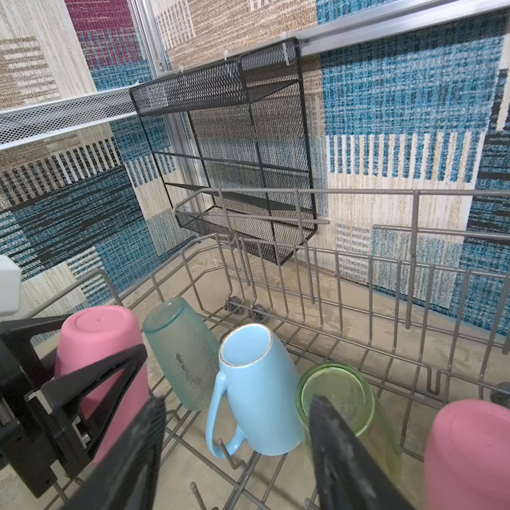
> How far would my fingertips travel in a straight line to get to the pink cup at (491, 455)?
18.4 cm
> How far forward along the gripper's pointing direction does the yellow-green cup at (342, 393) sit relative to the gripper's fingertips?
9.9 cm
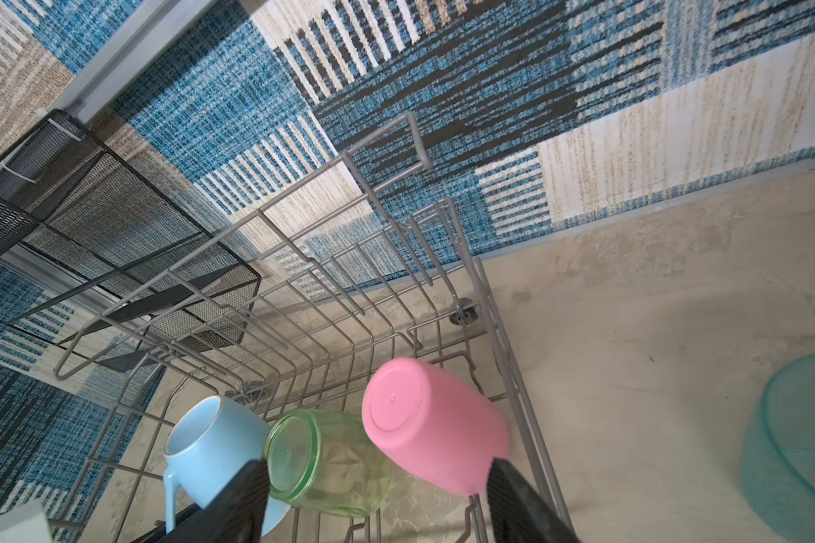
> How far would my fingertips travel in a straight line to get to the pink cup at (432, 427)?
11.8 cm
